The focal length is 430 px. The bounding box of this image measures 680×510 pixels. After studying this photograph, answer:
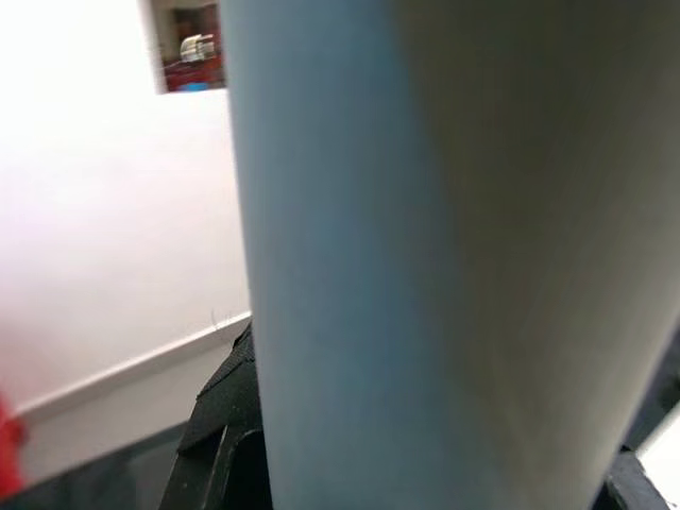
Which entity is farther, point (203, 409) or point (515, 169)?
point (203, 409)

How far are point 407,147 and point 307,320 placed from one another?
0.026 m

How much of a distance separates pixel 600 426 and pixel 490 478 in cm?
1.7

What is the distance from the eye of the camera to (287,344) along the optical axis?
61 millimetres

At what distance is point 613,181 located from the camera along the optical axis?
0.046 metres

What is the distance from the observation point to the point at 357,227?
52 mm

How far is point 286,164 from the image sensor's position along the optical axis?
0.060 metres

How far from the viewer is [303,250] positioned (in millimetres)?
60

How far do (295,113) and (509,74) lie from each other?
0.027 m

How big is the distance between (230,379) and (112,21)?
1.053 metres

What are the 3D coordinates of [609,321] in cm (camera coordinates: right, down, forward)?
(3.2, 0.9, 5.2)

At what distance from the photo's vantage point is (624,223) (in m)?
0.048

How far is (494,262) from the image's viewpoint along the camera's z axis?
48 mm

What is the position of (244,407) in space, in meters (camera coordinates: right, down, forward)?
(-0.016, 0.026, 0.069)

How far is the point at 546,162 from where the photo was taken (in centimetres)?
4.6

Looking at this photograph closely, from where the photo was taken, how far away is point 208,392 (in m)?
0.076

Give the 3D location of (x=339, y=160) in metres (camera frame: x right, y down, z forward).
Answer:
(0.000, -0.012, 0.056)

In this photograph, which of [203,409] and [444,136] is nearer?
[444,136]

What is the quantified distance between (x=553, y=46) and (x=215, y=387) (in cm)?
7.1
